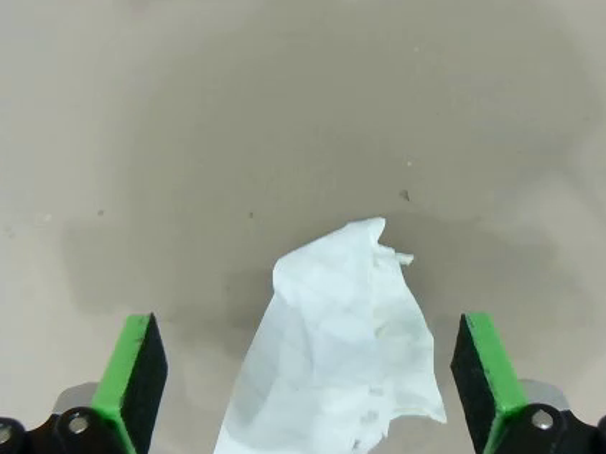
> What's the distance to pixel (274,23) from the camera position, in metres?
Its depth is about 0.119 metres.
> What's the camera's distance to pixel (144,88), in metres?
Pixel (144,88) sits about 0.128 metres away.
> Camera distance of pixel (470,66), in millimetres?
Looks like 122 millimetres.
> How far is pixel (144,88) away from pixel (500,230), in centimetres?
It's about 10.7 centimetres.
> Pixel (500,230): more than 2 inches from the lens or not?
Yes
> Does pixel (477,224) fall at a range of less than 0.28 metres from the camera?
Yes
